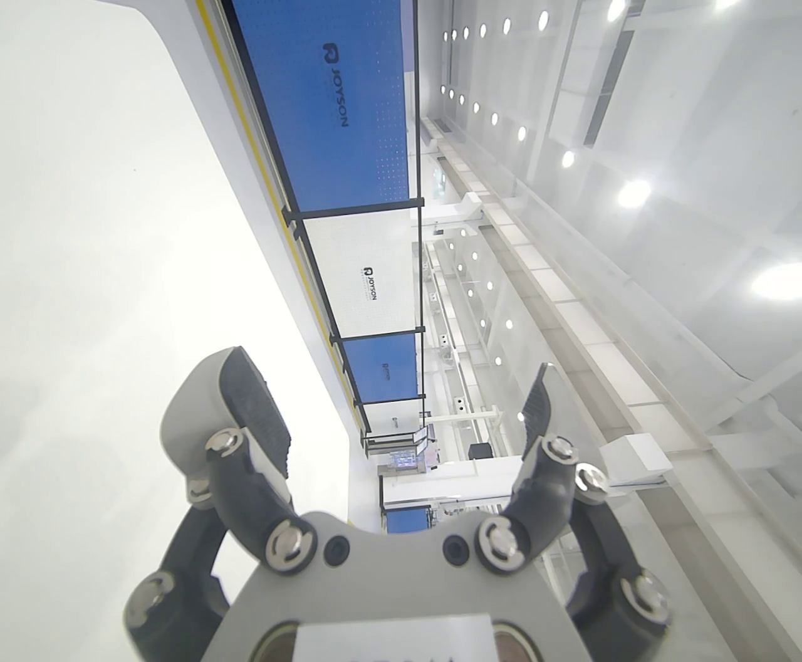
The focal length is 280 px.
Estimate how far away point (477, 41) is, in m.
4.401
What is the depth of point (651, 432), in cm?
279.8
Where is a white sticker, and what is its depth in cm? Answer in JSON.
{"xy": [449, 637], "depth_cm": 4.6}
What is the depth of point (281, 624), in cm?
5.2
